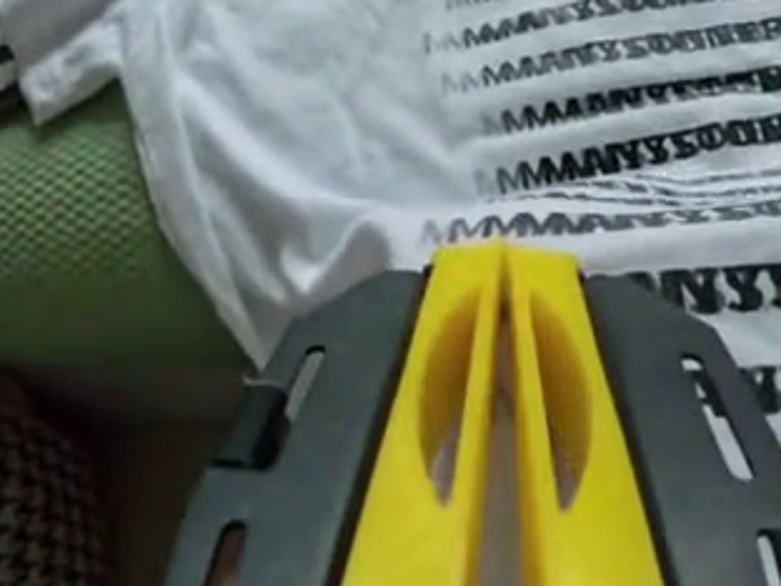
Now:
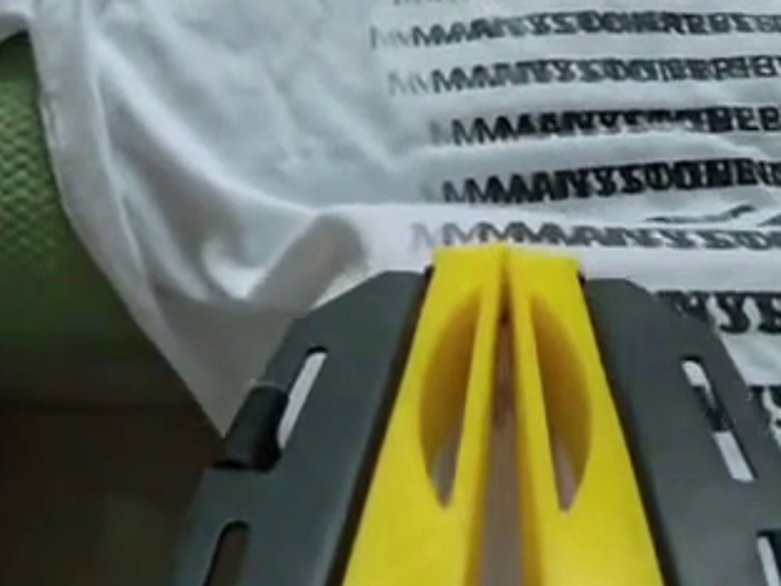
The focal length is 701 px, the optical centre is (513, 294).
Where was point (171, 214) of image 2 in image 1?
[253, 226]
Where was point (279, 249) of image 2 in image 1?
[336, 248]
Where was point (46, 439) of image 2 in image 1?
[195, 456]
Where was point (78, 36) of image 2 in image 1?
[162, 77]
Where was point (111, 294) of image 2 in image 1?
[207, 303]
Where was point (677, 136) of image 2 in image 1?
[728, 99]
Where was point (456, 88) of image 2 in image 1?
[505, 81]
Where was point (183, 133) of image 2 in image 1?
[260, 152]
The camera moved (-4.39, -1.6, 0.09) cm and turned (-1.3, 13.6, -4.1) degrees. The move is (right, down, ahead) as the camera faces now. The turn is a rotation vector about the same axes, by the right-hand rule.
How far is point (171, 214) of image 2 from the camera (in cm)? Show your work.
In image 1: (253, 226)
Lens distortion: too large to triangulate
Depth: about 27.2 cm
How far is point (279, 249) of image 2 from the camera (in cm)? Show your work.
In image 1: (336, 248)
Lens distortion: too large to triangulate
Depth: about 25.8 cm
